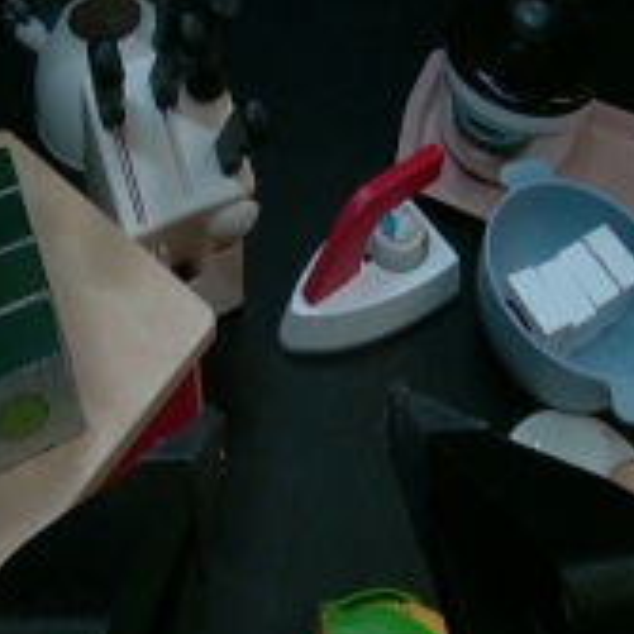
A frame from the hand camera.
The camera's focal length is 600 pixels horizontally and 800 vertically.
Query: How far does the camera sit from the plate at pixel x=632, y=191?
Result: 49.3 cm
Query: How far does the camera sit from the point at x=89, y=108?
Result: 33.0 cm
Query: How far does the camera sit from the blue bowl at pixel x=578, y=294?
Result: 38.7 cm
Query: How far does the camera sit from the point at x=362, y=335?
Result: 40.2 cm
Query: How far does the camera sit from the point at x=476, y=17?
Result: 46.6 cm
